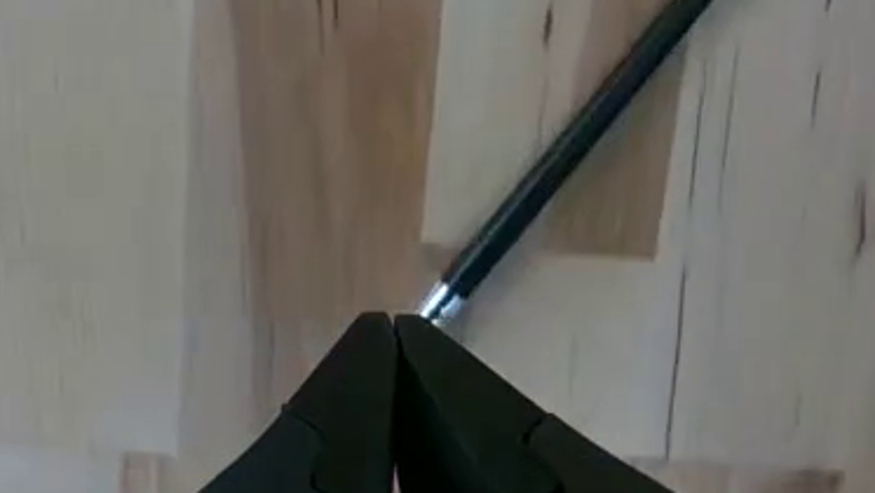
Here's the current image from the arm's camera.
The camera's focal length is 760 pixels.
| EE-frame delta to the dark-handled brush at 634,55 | 4.3 centimeters to the right; 3.7 centimeters up; 4.0 centimeters forward |
